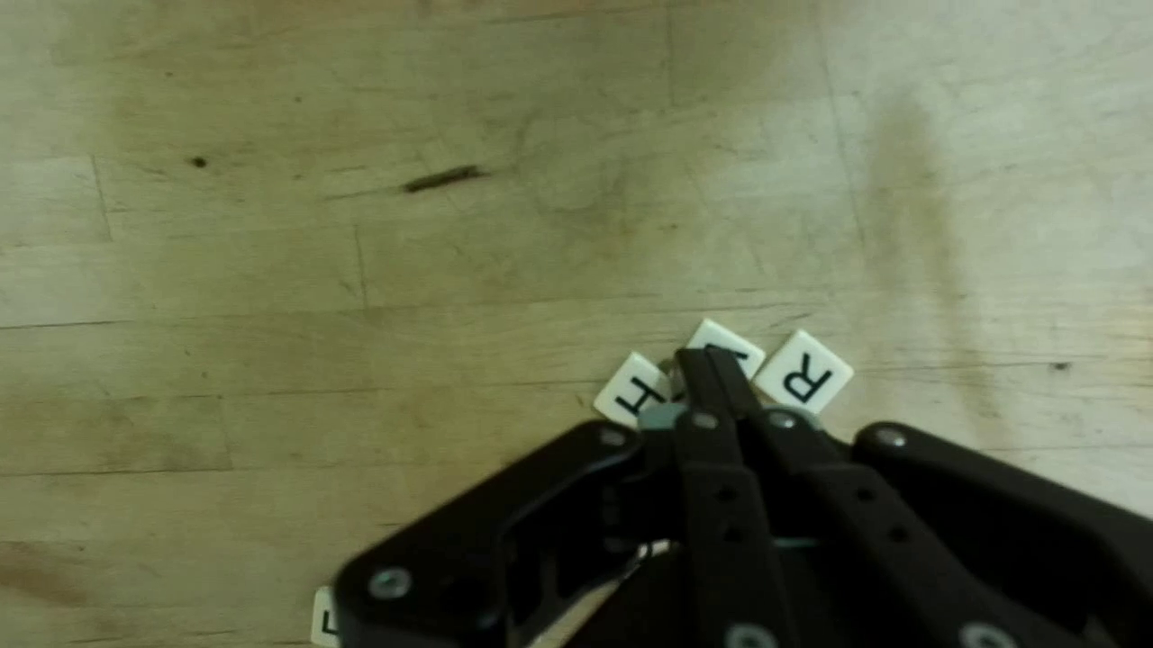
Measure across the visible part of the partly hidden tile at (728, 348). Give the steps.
Physical size ≈ 1.9 cm
Endpoints: (696, 332), (760, 364)
Size in the image = √((760 − 696)² + (364 − 332)²) = 72 px
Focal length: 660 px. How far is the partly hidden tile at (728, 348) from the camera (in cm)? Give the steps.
Depth = focal length × physical size ÷ size in the image = 660 × 1.9 ÷ 72 = 17.4 cm
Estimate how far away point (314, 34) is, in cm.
16.9
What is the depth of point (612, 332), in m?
0.179
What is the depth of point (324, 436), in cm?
19.4
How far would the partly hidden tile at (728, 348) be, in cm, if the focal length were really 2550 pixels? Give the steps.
Depth = focal length × physical size ÷ size in the image = 2550 × 1.9 ÷ 72 = 67.3 cm
